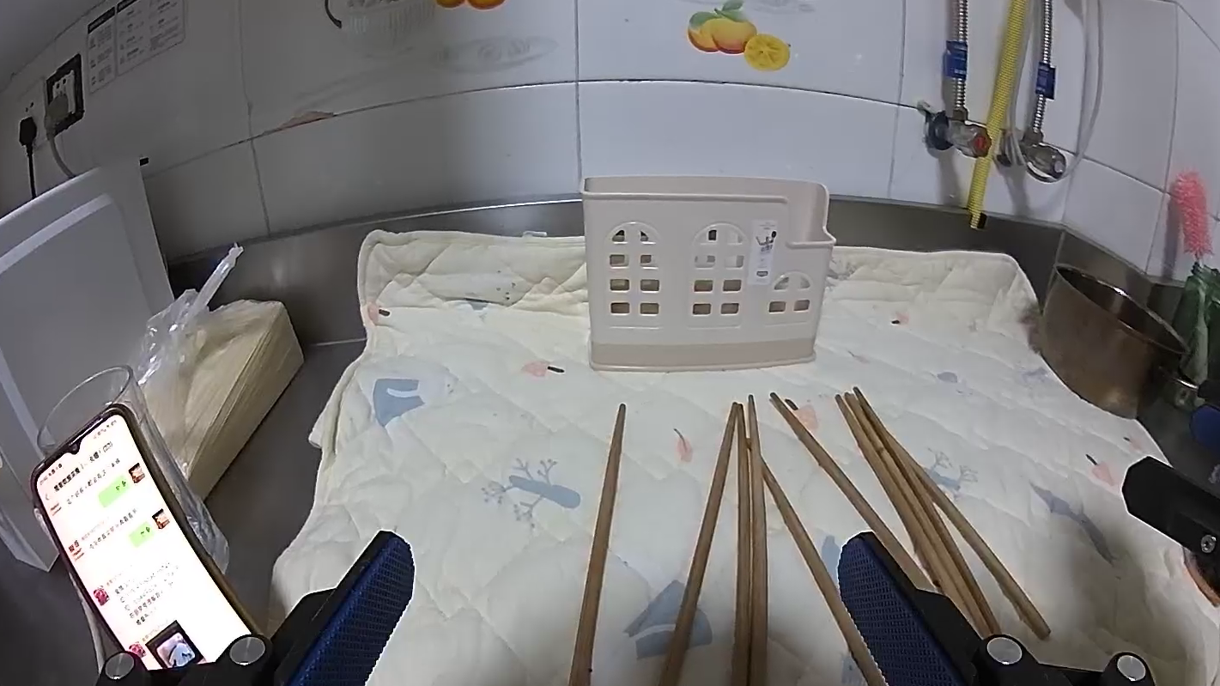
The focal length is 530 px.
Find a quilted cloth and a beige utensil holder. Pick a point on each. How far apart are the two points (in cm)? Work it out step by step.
Quilted cloth: pixel (467, 384), depth ≈ 40.1 cm
Beige utensil holder: pixel (703, 272), depth ≈ 37.8 cm
Difference across the image ≈ 19.8 cm
Depth difference = 40.1 − 37.8 = 2.3 cm
Distance = √(difference across the image² + depth difference²) = √(19.8² + 2.3²) = 19.9 cm
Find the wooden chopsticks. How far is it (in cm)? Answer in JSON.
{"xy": [757, 572], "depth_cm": 25.6}
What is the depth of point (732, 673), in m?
0.21
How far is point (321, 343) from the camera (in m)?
0.49
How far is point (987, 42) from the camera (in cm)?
39.1
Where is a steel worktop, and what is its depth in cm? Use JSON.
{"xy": [278, 281], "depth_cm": 44.6}
